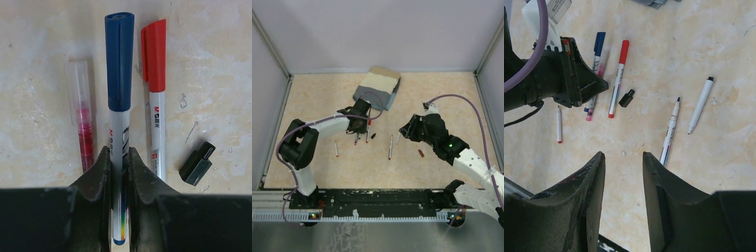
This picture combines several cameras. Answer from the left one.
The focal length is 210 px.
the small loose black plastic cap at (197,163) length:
3 cm
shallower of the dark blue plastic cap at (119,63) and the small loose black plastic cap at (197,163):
The dark blue plastic cap
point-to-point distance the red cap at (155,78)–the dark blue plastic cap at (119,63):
5 cm
